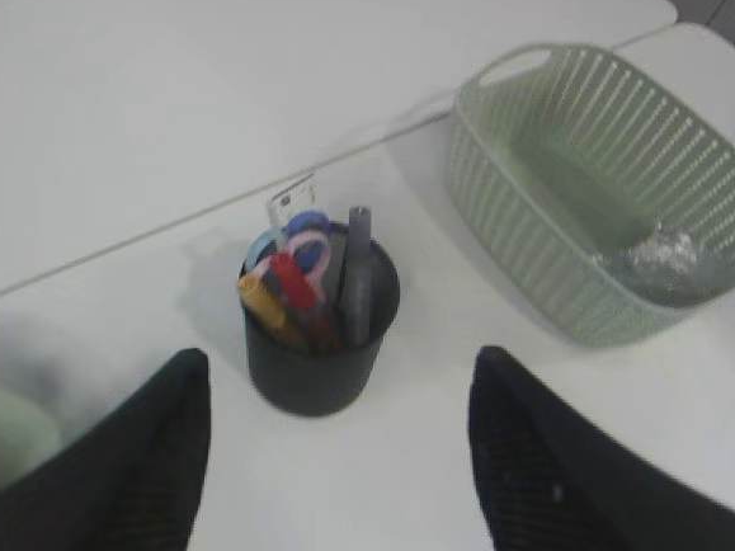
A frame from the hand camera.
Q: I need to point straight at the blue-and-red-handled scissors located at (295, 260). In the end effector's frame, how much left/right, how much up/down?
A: You'd move 21 millimeters left and 57 millimeters down.
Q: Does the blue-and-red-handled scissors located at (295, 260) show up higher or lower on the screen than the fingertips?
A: The blue-and-red-handled scissors located at (295, 260) is higher in the picture.
